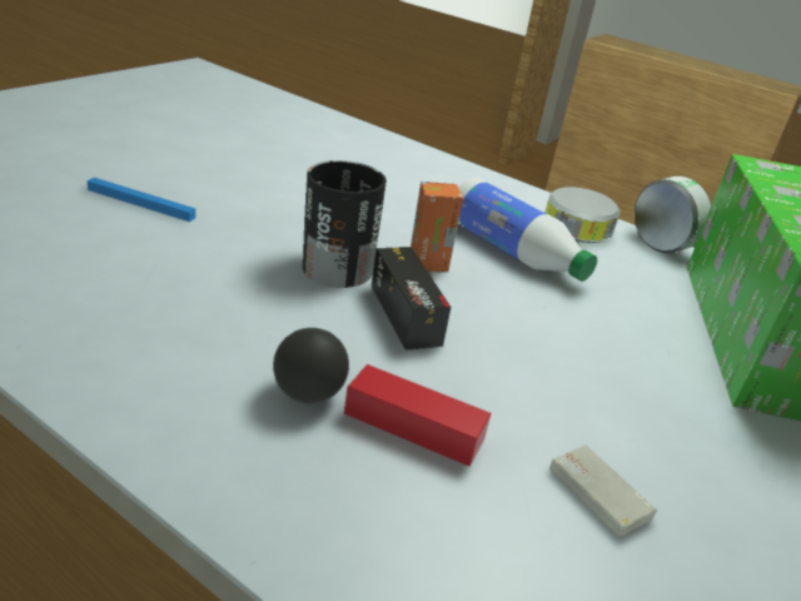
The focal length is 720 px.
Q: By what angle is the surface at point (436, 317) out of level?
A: 90°.
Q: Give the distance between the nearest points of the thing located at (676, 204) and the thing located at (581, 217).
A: 17 mm.
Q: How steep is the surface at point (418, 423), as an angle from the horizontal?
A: 89°.
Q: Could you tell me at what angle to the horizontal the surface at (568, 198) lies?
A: 0°.
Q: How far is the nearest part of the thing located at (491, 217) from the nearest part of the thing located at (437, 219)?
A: 52 mm.
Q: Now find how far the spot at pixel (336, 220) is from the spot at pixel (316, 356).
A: 175 mm.
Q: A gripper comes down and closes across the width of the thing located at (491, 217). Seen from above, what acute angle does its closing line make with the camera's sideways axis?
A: 46°.
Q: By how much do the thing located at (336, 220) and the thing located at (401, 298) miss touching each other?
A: 7 mm.
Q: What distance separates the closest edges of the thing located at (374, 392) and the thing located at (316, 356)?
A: 5 mm.
